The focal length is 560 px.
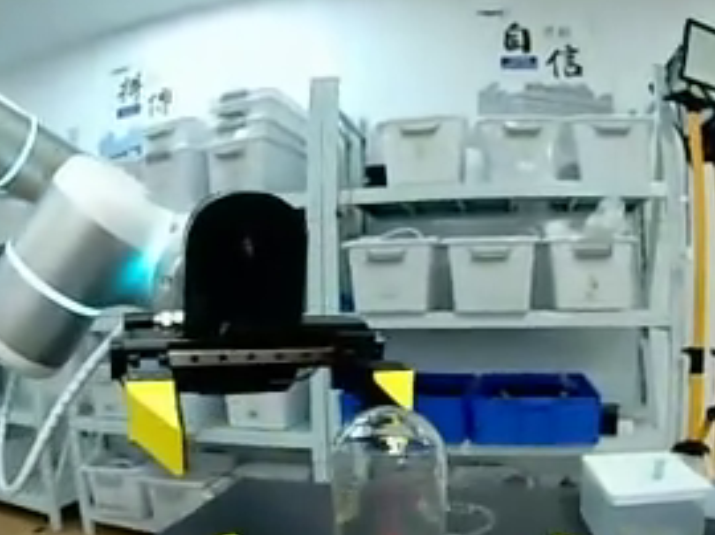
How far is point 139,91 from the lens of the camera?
2787mm

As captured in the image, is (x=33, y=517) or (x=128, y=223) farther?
(x=33, y=517)

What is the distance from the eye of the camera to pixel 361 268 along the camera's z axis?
5.869ft

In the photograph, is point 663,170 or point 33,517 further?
point 33,517

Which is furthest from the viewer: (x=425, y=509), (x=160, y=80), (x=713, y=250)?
(x=160, y=80)

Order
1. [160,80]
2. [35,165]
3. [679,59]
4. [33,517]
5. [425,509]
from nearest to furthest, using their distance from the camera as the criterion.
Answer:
1. [425,509]
2. [35,165]
3. [679,59]
4. [33,517]
5. [160,80]

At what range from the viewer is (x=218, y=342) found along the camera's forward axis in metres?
0.29

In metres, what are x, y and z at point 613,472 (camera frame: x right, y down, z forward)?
(0.243, 0.190, 0.465)

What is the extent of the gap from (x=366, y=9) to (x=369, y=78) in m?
0.38

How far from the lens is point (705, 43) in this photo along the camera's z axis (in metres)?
1.34

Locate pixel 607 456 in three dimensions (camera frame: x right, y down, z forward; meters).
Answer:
(0.258, 0.190, 0.510)

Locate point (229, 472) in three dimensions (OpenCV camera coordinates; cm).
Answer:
(-51.9, 79.4, 205.9)

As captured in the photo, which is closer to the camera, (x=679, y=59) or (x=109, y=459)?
(x=679, y=59)

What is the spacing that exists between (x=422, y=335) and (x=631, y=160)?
3.695ft

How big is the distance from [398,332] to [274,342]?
2088 millimetres

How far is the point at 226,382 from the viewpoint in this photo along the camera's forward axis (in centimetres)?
29.1

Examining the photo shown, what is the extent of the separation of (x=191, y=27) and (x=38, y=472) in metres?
2.50

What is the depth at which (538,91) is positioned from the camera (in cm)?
226.7

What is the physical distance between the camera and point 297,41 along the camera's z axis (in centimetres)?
257.1

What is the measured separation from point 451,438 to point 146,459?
1358 millimetres

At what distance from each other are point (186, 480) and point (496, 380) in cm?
128.1

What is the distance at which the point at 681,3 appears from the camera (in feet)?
6.99

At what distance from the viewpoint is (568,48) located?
2.25 meters
